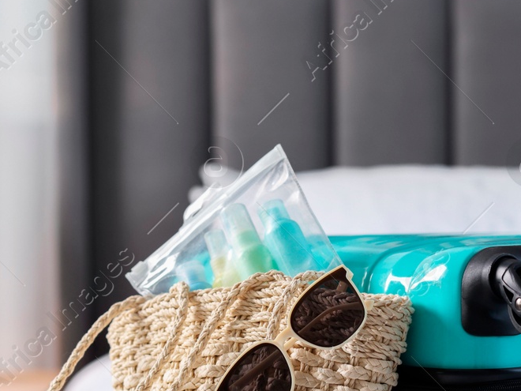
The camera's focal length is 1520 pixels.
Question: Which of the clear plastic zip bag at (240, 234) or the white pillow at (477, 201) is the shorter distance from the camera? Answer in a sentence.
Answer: Of the clear plastic zip bag at (240, 234) and the white pillow at (477, 201), nearest the camera position is the clear plastic zip bag.

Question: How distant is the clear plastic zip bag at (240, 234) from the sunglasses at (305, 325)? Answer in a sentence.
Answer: The clear plastic zip bag at (240, 234) lies at a distance from the sunglasses at (305, 325) of about 0.15 m.

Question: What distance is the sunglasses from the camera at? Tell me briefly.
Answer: The sunglasses are at a depth of 1.18 m.

